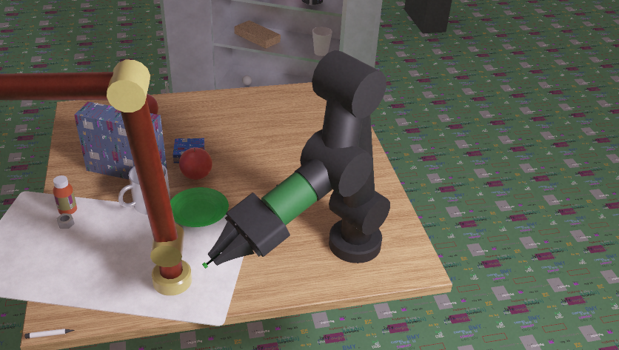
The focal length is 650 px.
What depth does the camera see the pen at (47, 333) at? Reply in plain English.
The photo places the pen at (47, 333) at a depth of 1.23 m.

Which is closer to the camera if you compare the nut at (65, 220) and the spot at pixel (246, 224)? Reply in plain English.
In the depth comparison of the nut at (65, 220) and the spot at pixel (246, 224), the closer one is the spot at pixel (246, 224).

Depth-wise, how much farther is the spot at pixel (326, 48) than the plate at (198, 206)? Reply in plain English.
Relative to the plate at (198, 206), the spot at pixel (326, 48) is further back by 1.10 m.

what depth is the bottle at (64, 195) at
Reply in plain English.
From where the picture was taken, the bottle at (64, 195) is about 1.46 m away.

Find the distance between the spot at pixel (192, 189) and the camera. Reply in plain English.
The spot at pixel (192, 189) has a depth from the camera of 1.56 m.

